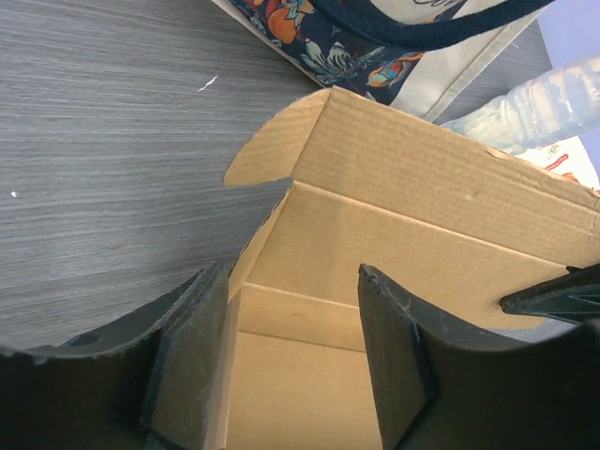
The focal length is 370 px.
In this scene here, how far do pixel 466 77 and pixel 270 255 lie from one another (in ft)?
0.83

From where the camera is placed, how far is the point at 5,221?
21.0cm

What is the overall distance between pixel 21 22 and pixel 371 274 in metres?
0.28

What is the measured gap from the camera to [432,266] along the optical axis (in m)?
0.21

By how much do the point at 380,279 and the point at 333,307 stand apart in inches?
4.73

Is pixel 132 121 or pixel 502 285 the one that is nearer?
pixel 502 285

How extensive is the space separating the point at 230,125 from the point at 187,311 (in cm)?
23.2

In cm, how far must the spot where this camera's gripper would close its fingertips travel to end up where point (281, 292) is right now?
7.6

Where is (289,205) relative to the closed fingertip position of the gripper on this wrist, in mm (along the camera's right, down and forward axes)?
(-2, -28, 26)

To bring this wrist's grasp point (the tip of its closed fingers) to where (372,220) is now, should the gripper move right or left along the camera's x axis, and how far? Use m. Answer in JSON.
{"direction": "right", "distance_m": 0.039}

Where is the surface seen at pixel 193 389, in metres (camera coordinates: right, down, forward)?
(-0.029, 0.044, 0.099)

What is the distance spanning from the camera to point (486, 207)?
0.598 ft

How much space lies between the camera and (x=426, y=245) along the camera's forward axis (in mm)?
198

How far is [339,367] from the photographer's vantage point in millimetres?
271

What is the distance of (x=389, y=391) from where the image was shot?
3.92 inches

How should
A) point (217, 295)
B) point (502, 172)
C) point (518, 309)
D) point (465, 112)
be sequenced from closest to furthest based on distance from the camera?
point (217, 295), point (502, 172), point (518, 309), point (465, 112)

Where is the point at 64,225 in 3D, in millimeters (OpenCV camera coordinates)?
(-145, -1, 224)

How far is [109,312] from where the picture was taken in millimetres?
226

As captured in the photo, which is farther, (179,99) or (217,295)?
(179,99)

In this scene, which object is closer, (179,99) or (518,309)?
(518,309)

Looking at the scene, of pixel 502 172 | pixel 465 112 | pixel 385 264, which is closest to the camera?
pixel 502 172

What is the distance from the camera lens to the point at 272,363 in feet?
0.82

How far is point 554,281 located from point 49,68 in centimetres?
34.8

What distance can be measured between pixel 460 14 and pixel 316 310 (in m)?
0.20

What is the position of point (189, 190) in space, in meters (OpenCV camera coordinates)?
(-0.081, -0.027, 0.270)

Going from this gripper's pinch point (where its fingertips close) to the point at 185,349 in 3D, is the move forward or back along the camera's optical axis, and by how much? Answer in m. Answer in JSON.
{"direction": "back", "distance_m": 0.058}

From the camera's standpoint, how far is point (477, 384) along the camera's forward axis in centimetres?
5.3
